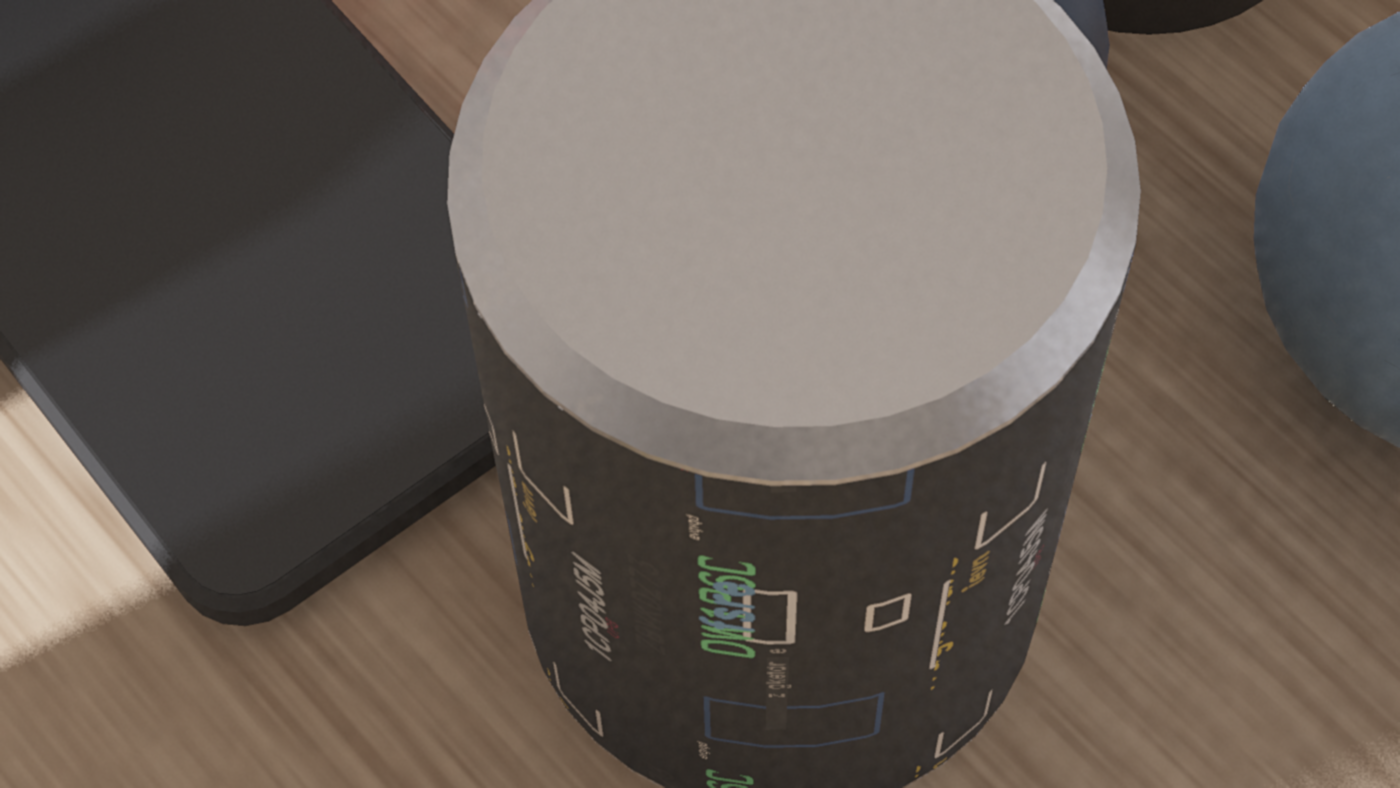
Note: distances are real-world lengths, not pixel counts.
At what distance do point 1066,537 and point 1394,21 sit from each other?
86 millimetres

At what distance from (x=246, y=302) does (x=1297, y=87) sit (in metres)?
0.170

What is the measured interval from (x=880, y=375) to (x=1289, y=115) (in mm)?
122

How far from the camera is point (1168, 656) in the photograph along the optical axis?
0.353 meters

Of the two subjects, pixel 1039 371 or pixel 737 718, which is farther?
pixel 737 718

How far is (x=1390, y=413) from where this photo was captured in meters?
0.336

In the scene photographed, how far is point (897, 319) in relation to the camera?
25.3cm

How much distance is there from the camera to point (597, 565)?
28.4 cm

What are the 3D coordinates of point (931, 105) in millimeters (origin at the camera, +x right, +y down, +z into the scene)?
(25, -31, 265)

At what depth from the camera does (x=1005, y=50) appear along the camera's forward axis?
10.57 inches

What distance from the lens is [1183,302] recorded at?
0.381 m

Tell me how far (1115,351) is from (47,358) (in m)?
0.160

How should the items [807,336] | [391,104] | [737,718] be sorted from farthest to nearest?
1. [391,104]
2. [737,718]
3. [807,336]

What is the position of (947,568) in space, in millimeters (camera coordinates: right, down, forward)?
(28, 19, 277)

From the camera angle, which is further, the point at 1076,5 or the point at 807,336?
the point at 1076,5

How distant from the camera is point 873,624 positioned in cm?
28.3

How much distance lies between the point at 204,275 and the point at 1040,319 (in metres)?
0.165

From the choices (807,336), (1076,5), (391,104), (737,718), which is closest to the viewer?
(807,336)

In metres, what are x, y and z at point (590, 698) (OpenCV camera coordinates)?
(-0.014, 0.040, 0.328)

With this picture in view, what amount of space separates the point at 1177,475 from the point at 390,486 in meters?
0.115

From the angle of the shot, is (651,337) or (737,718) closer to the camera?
(651,337)

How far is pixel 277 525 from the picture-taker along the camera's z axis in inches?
14.01

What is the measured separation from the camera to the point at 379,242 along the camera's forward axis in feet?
1.241
